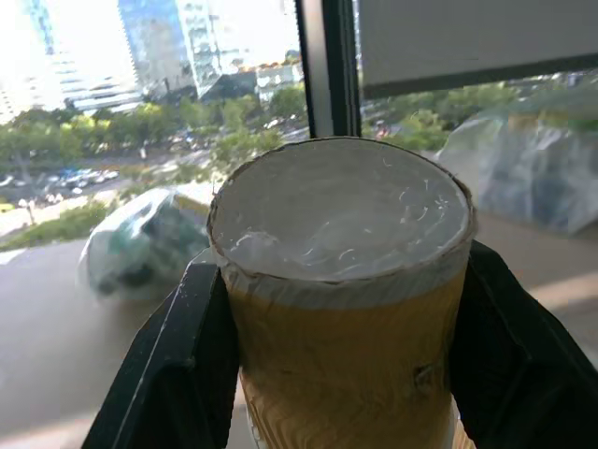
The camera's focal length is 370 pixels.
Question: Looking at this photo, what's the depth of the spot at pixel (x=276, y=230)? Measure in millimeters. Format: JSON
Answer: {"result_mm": 74}

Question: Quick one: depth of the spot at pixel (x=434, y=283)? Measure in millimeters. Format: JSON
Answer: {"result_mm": 61}

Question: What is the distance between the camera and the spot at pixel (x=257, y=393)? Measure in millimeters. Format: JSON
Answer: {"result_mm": 79}

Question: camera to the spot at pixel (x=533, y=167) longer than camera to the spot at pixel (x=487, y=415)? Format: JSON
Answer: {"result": true}

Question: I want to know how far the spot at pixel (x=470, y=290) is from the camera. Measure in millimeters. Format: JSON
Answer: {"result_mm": 70}

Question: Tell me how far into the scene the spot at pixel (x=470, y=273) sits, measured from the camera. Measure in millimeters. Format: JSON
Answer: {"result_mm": 72}

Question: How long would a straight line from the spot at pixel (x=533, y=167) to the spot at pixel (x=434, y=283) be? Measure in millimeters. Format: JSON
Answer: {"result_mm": 442}

